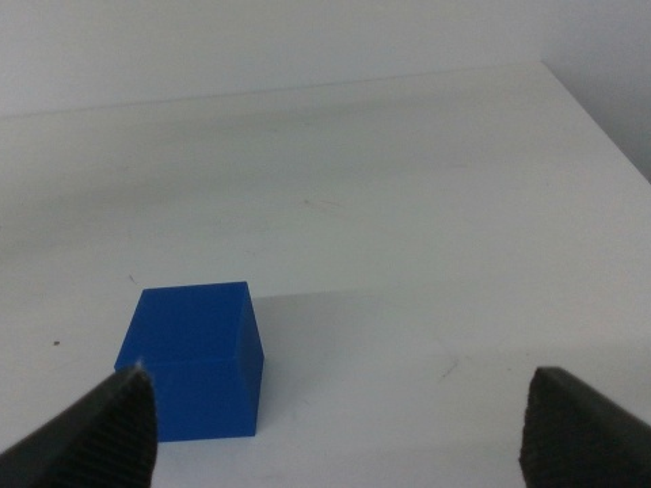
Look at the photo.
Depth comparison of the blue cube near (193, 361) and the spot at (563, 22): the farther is the spot at (563, 22).
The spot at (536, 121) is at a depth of 51.4 cm.
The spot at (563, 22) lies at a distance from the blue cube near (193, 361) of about 52.7 cm.
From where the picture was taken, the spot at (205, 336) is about 25.8 cm away.
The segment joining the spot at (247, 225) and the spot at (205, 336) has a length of 17.5 cm.
